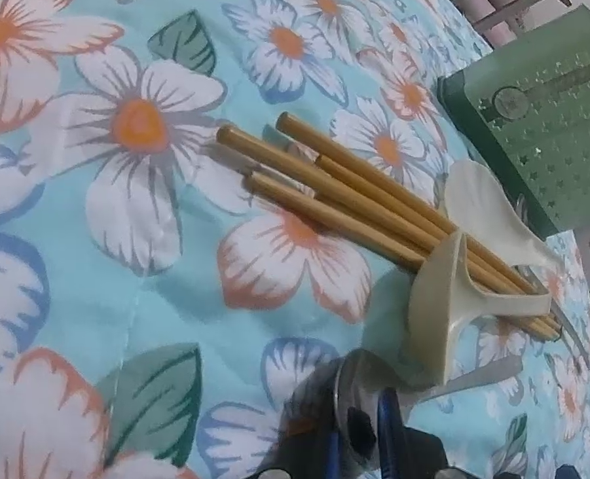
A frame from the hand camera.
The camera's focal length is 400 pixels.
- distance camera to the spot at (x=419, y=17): 307mm.
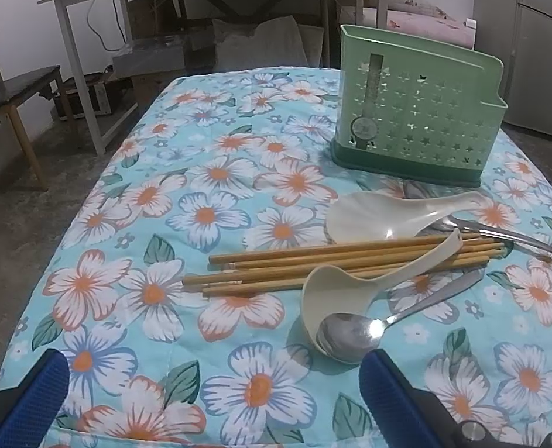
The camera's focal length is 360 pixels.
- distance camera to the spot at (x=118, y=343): 209mm.
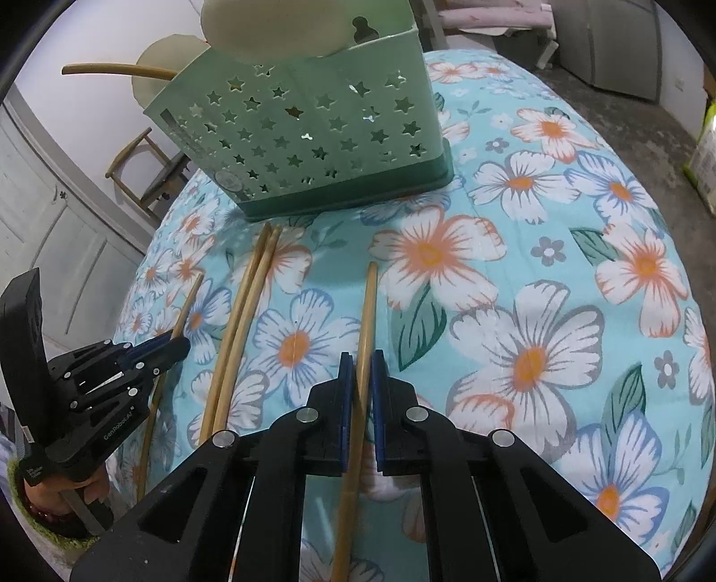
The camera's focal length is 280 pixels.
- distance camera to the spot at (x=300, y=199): 185mm.
